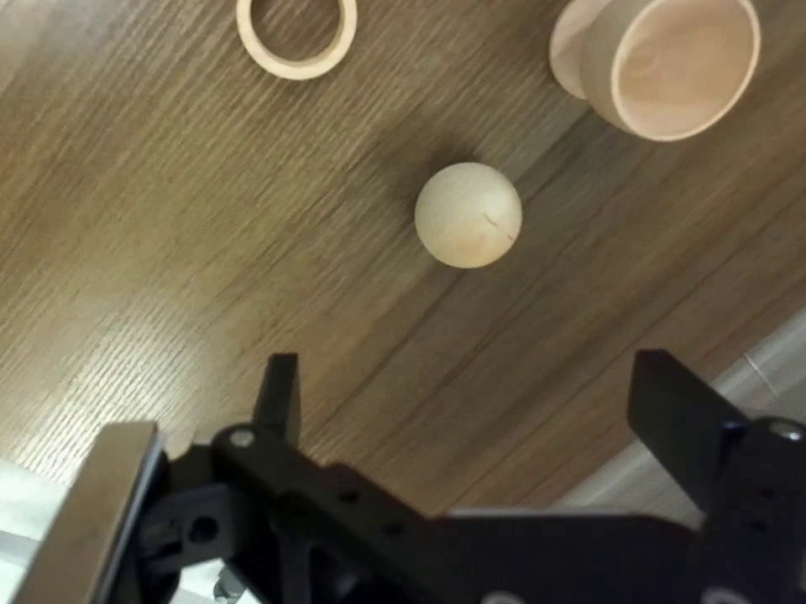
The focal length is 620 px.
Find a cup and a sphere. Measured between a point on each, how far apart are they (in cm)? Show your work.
Cup: pixel (683, 67), depth: about 19.8 cm
Sphere: pixel (468, 215), depth: about 22.8 cm
Difference in the image plane: about 7.7 cm
Depth difference = 22.8 - 19.8 = 3.0 cm
Total distance = sqrt(difference in the image plane^2 + depth difference^2) = sqrt(7.7^2 + 3.0^2) = 8.3 cm
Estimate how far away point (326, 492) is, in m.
0.091
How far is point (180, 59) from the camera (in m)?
0.225
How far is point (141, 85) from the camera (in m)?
0.228
